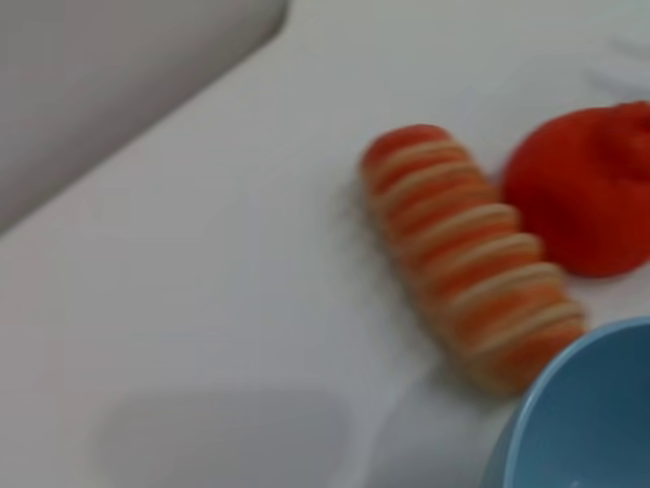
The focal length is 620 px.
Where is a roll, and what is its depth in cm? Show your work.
Pixel: (470, 288)
Opposite edges: (411, 294), (517, 213)
Span in pixels = √((517 - 411)² + (294 - 213)²) = 133 px
Real span ≈ 6.2 cm
Distance from the camera = focal length · real span / span in pixels = 620 · 6.2 / 133 = 28.9 cm
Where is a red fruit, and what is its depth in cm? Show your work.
Pixel: (584, 193)
Opposite edges: (574, 111), (574, 273)
Span in pixels = 273 - 111 = 162 px
Real span ≈ 7.9 cm
Distance from the camera = focal length · real span / span in pixels = 620 · 7.9 / 162 = 30.2 cm
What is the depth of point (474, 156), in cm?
35.7
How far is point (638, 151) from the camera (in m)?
0.270
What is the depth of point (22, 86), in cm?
31.6
